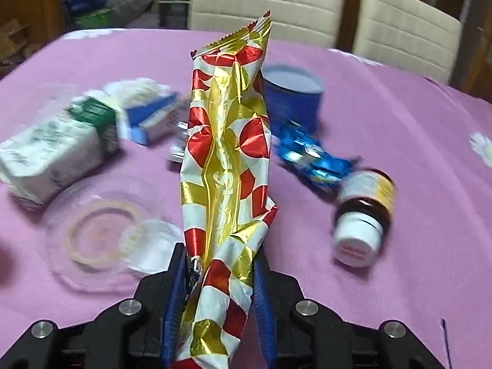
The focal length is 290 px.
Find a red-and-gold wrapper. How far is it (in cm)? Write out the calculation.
Position in the image: (227, 165)
Opposite edges: (180, 197), (277, 211)
Span in pixels = sqrt((277 - 180)**2 + (211 - 197)**2) = 98 px
Real span ~ 4.4 cm
Distance = focal length * real span / span in pixels = 290 * 4.4 / 98 = 13.0 cm
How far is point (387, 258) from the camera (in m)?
0.19
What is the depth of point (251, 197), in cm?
12.8
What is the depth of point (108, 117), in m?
0.23
